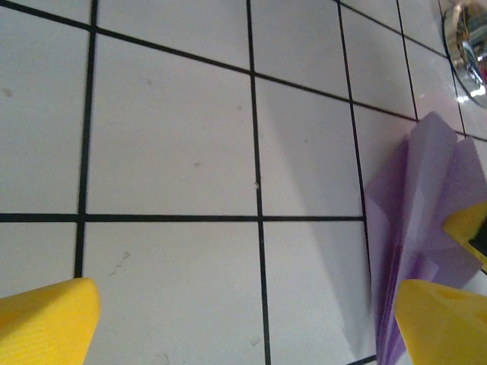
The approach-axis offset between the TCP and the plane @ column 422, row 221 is 5.1in.
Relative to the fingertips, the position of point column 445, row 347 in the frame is lower.
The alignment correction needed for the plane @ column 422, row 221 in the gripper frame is 5.5in right and 2.3in down.
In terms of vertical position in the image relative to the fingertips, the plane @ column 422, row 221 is further up.
